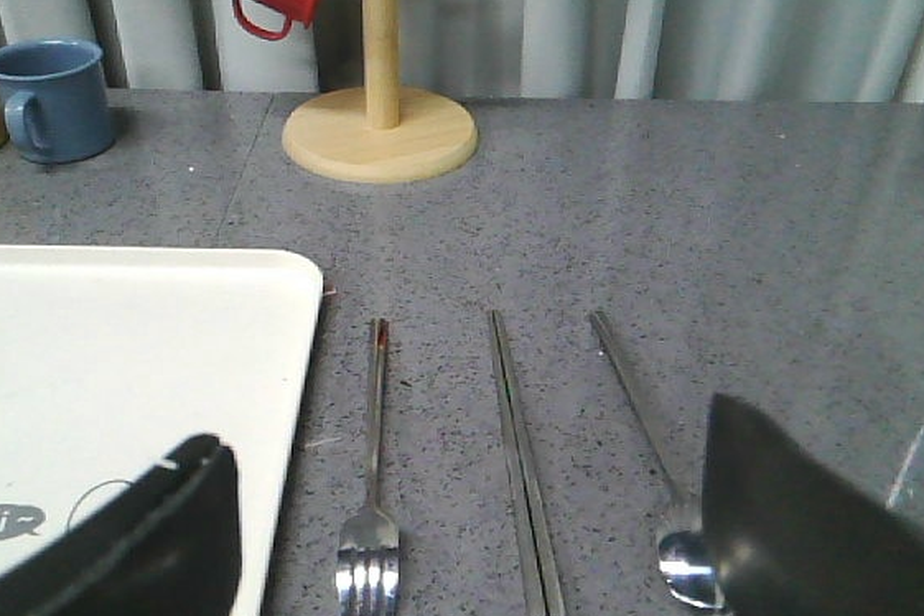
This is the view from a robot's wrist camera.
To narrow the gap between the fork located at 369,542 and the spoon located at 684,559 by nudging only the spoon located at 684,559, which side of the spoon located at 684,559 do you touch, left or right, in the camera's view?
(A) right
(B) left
(A) right

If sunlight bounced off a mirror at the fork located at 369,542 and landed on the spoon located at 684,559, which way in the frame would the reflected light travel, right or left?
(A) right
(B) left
(A) right

